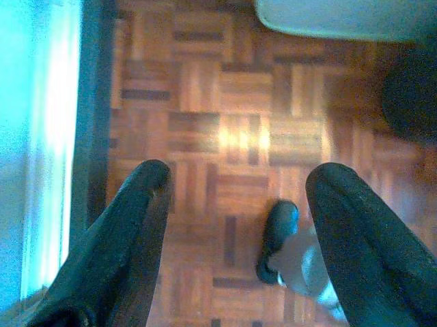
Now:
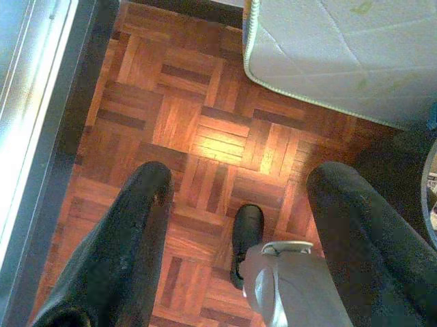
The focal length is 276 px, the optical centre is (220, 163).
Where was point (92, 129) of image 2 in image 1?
[119, 110]
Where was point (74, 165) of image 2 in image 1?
[109, 149]
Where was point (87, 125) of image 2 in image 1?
[112, 108]
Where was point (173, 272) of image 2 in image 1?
[231, 234]
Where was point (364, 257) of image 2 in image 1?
on the gripper
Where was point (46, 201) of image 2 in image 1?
[91, 186]
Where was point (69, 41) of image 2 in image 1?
[82, 21]
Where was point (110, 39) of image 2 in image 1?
[115, 19]
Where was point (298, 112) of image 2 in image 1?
[316, 49]
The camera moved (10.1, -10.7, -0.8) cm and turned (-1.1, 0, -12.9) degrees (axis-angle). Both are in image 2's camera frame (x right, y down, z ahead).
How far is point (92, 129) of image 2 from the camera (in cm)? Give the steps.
In image 1: (119, 110)
Lens distortion: small
Corrected for the turn = (119, 110) rotated by (1.1, 0, 12.9) degrees = (134, 83)
Shift in y = 83 - 129 = -46 px
Pixels from centre = 83 - 163 = -80 px
Depth = (focal length * move down - pixels from centre * move ahead) / shift = (276 * (-10.7) - (-80) * (-0.8)) / (-46) = (-2953.2 - 64) / (-46) = -3017.2 / (-46) = 65.6 cm
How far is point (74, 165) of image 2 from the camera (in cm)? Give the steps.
In image 1: (109, 149)
Lens distortion: small
Corrected for the turn = (109, 149) rotated by (1.1, 0, 12.9) degrees = (115, 119)
Shift in y = 119 - 165 = -46 px
Pixels from centre = 119 - 163 = -44 px
Depth = (focal length * move down - pixels from centre * move ahead) / shift = (276 * (-10.7) - (-44) * (-0.8)) / (-46) = (-2953.2 - 35.2) / (-46) = -2988.4 / (-46) = 65.0 cm
